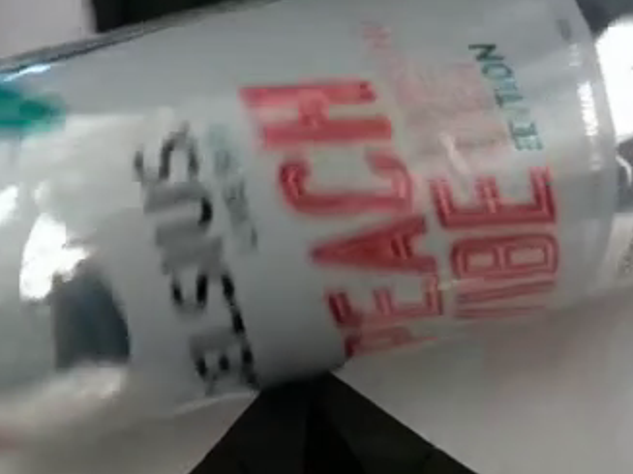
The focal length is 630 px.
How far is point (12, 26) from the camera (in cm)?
19.1
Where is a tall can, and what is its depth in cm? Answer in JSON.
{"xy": [49, 246], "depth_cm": 7.8}
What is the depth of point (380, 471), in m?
0.069
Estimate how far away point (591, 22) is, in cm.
8.1
